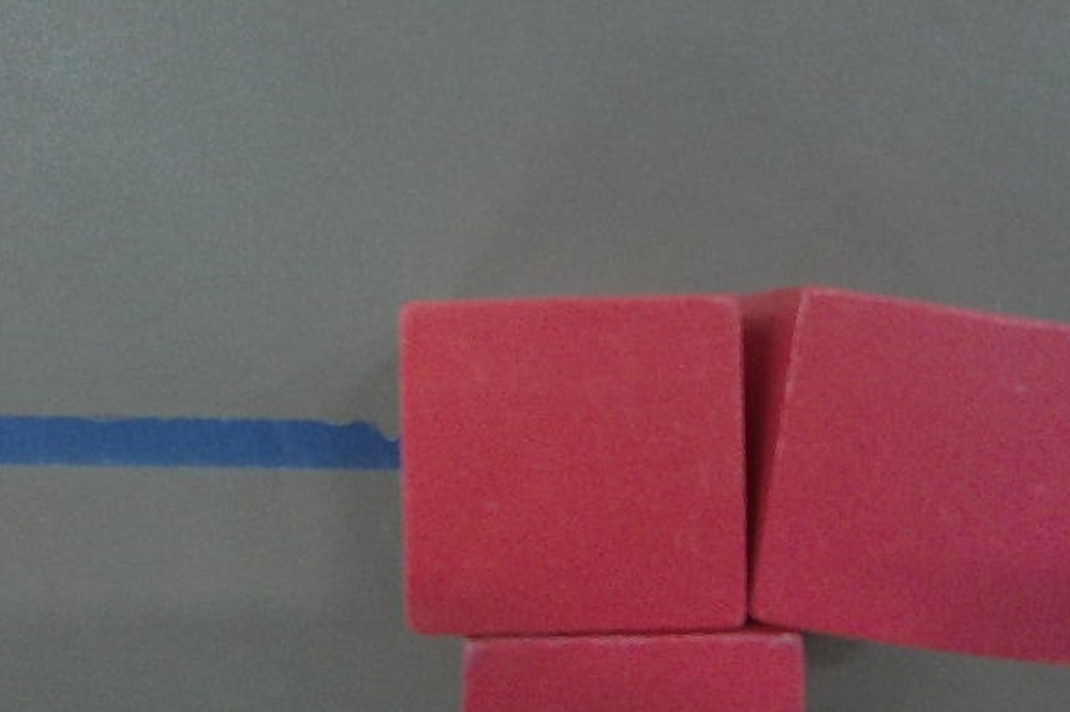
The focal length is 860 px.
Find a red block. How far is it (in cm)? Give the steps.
Position in the image: (657, 698)
Edge pixels: (465, 696), (801, 696)
Size in the image = 801 − 465 = 336 px
True size ≈ 5.0 cm
Distance = focal length × true size ÷ size in the image = 860 × 5.0 ÷ 336 = 12.8 cm
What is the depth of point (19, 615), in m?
0.174
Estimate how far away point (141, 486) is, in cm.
17.4
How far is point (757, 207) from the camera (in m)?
0.177
